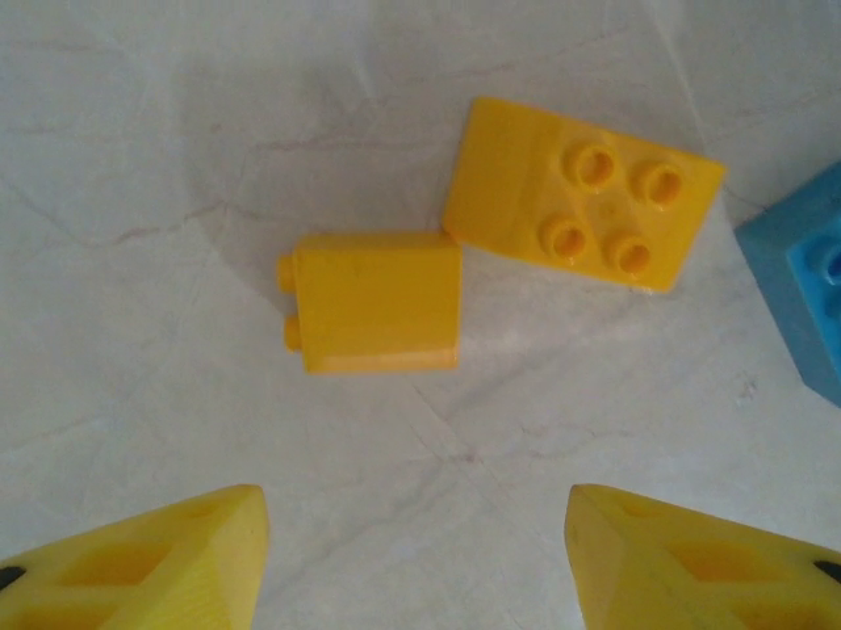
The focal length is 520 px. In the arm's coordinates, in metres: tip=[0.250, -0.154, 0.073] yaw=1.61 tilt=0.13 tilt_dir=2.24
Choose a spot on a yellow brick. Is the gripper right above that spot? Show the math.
Yellow brick: pixel (377, 295)
Where the gripper would land: (393, 367)
Error right in the picture ≈ -0.004 m
Error up in the picture ≈ 0.027 m
Picture right, in the arm's axes = (cos(yaw), sin(yaw)) = (cos(1.61), sin(1.61)) = (-0.039, 0.999)
Picture up, in the arm's axes = (-sin(yaw), cos(yaw)) = (-0.999, -0.039)
Move = error right × picture right + error up × picture up = -0.004 × (-0.039, 0.999) + 0.027 × (-0.999, -0.039) = (-0.027, -0.005) m
Goal = tip + move = (0.250, -0.154) + (-0.027, -0.005) = (0.223, -0.159) m
Distance to move = √((-0.027)² + (-0.005)²) = 0.027 m
Lined up (within 0.02 m)? 0.027 ≥ 0.02, so no
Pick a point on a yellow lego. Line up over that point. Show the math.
Yellow lego: pixel (556, 190)
Where the gripper would land: (393, 367)
Error right in the picture ≈ 0.035 m
Error up in the picture ≈ 0.052 m
Picture right, in the arm's axes = (cos(yaw), sin(yaw)) = (cos(1.61), sin(1.61)) = (-0.039, 0.999)
Picture up, in the arm's axes = (-sin(yaw), cos(yaw)) = (-0.999, -0.039)
Move = error right × picture right + error up × picture up = 0.035 × (-0.039, 0.999) + 0.052 × (-0.999, -0.039) = (-0.053, 0.033) m
Goal = tip + move = (0.250, -0.154) + (-0.053, 0.033) = (0.197, -0.121) m
Distance to move = √((-0.053)² + 0.033²) = 0.062 m
Lined up already (within 0.02 m)? 0.062 ≥ 0.02, so no
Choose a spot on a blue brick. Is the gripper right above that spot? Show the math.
Blue brick: pixel (790, 246)
Where the gripper would land: (393, 367)
Error right in the picture ≈ 0.095 m
Error up in the picture ≈ 0.037 m
Picture right, in the arm's axes = (cos(yaw), sin(yaw)) = (cos(1.61), sin(1.61)) = (-0.039, 0.999)
Picture up, in the arm's axes = (-sin(yaw), cos(yaw)) = (-0.999, -0.039)
Move = error right × picture right + error up × picture up = 0.095 × (-0.039, 0.999) + 0.037 × (-0.999, -0.039) = (-0.041, 0.093) m
Goal = tip + move = (0.250, -0.154) + (-0.041, 0.093) = (0.209, -0.061) m
Distance to move = √((-0.041)² + 0.093²) = 0.102 m
Lined up (within 0.02 m)? 0.102 ≥ 0.02, so no
